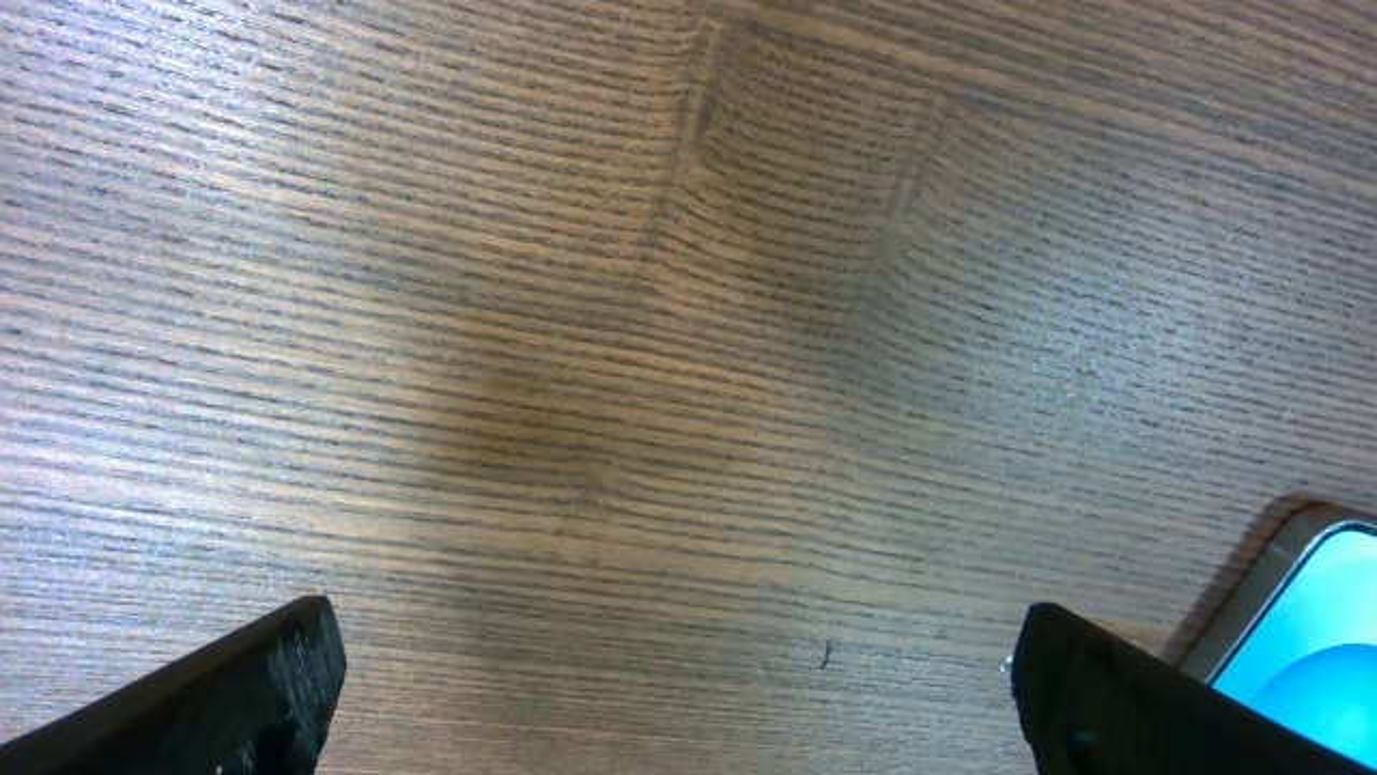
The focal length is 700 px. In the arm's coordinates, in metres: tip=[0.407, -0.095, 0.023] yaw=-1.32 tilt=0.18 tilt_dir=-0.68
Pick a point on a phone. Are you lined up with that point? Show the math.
Phone: at (1283, 653)
Going straight down, the gripper lands at: (656, 507)
Error right in the image ≈ 0.140 m
Error up in the image ≈ -0.044 m
Image right, in the arm's axes = (cos(yaw), sin(yaw)) = (cos(-1.32), sin(-1.32)) = (0.248, -0.969)
Image up, in the arm's axes = (-sin(yaw), cos(yaw)) = (0.969, 0.248)
Move = error right · image right + error up · image up = 0.140 · (0.248, -0.969) + (-0.044) · (0.969, 0.248) = (-0.008, -0.147) m
Target = tip + move = (0.407, -0.095) + (-0.008, -0.147) = (0.399, -0.242) m
Distance to move = √((-0.008)² + (-0.147)²) = 0.147 m
Lined up (within 0.02 m)? 0.147 ≥ 0.02, so no
